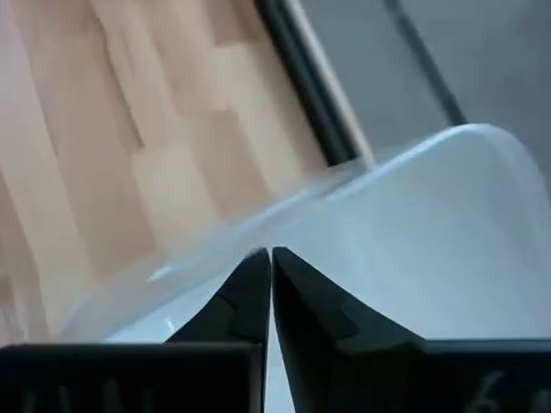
| real distance the spot at pixel (288,157) to the spot at pixel (53,311) | 20.7 centimeters |
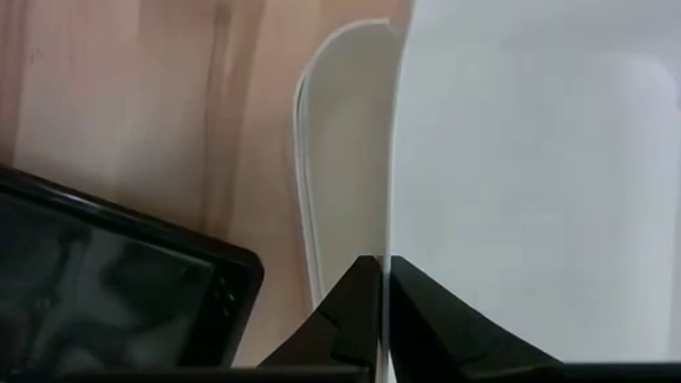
| real distance the spot at pixel (15,367) to the spot at pixel (121,196) | 9.5 centimeters |
